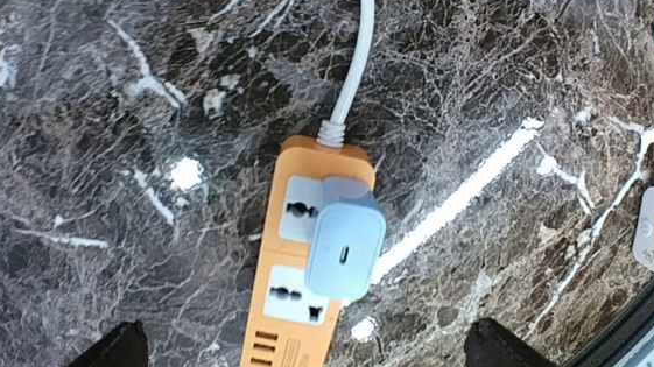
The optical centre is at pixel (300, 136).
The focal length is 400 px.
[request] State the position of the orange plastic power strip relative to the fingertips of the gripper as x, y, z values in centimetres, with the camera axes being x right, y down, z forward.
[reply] -1.3, 7.2, 11.8
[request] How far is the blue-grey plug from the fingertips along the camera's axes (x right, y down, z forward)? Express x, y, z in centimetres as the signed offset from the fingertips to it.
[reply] 1.7, -2.0, 5.8
